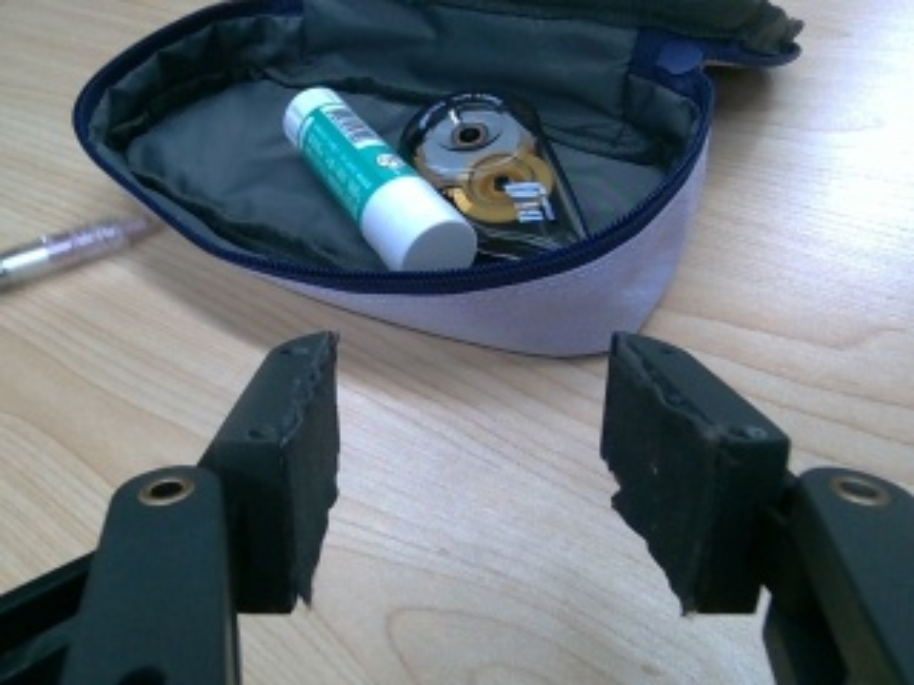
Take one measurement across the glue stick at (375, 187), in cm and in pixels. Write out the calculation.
Actual size ≈ 2.2 cm
Edge pixels: (350, 213), (402, 161)
Size in the image = sqrt((402 - 350)^2 + (213 - 161)^2) = 74 px
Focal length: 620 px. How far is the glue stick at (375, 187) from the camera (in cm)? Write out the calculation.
Distance from the camera = focal length * actual size / size in the image = 620 * 2.2 / 74 = 18.4 cm
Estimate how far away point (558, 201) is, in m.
0.185
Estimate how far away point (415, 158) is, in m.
0.212
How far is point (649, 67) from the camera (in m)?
0.196
